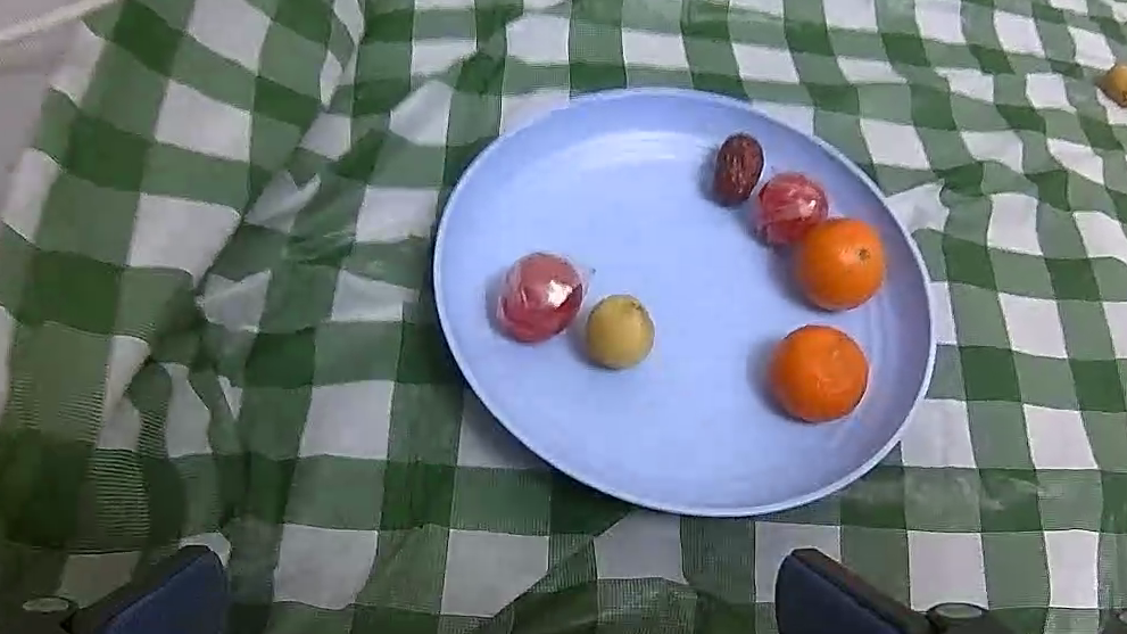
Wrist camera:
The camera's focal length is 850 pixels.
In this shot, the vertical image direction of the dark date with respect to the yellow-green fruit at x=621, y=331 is up.
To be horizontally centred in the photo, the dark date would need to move left.
